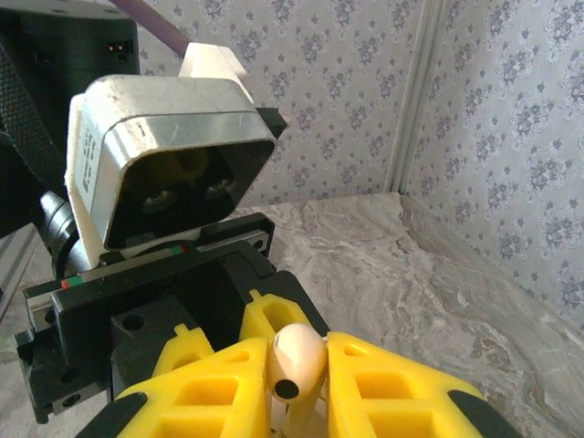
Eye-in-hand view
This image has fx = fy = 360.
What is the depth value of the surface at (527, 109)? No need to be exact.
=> 0.54 metres
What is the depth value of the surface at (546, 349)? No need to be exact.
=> 0.45 metres
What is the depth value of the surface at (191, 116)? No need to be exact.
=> 0.08 metres
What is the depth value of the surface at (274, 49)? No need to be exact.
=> 0.63 metres
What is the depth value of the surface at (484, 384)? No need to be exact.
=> 0.40 metres
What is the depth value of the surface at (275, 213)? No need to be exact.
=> 0.70 metres
